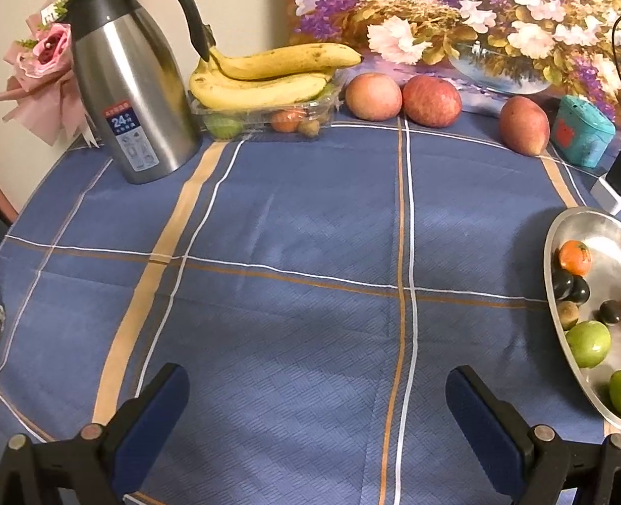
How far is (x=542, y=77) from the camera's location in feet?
0.999

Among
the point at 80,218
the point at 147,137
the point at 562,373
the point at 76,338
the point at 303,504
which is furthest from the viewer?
the point at 80,218

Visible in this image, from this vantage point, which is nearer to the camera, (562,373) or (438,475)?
(438,475)

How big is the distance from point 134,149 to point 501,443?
1.306 ft

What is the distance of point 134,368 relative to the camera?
0.211 m

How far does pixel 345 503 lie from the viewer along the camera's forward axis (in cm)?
14.6

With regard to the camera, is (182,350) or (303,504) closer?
(303,504)

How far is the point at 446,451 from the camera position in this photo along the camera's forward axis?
159mm

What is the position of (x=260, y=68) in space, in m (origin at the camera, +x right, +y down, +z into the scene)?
(-0.062, -0.227, 0.331)

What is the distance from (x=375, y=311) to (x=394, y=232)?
78 millimetres

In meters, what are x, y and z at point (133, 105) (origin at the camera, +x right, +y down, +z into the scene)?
(-0.191, -0.163, 0.270)

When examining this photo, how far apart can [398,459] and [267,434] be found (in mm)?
88

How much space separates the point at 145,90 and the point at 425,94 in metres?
0.324

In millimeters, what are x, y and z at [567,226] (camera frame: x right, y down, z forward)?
(253, -31, 227)

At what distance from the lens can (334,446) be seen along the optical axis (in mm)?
170

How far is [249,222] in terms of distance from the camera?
286 millimetres

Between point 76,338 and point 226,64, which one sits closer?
point 76,338

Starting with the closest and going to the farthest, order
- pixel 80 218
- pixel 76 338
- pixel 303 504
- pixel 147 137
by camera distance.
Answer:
pixel 303 504 → pixel 76 338 → pixel 147 137 → pixel 80 218

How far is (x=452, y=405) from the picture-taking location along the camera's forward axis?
95mm

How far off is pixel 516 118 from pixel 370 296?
0.295 m

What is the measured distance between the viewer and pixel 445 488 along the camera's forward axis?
5.62 inches

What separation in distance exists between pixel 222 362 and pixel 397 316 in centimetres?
13.4

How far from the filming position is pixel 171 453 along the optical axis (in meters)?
0.170
